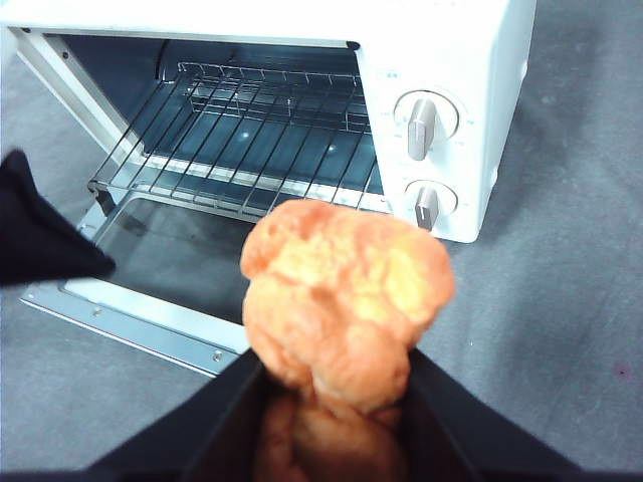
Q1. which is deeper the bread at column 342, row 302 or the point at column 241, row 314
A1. The point at column 241, row 314, by depth.

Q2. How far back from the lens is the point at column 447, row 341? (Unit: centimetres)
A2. Depth: 34.0 cm.

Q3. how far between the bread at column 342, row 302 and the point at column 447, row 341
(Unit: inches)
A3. 10.4 in

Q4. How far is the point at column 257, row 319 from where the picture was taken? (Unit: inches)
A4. Maybe 4.0 in.

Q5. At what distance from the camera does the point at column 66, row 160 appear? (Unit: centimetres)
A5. Roughly 55.8 cm from the viewpoint.

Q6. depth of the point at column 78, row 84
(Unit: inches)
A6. 14.9 in or so.

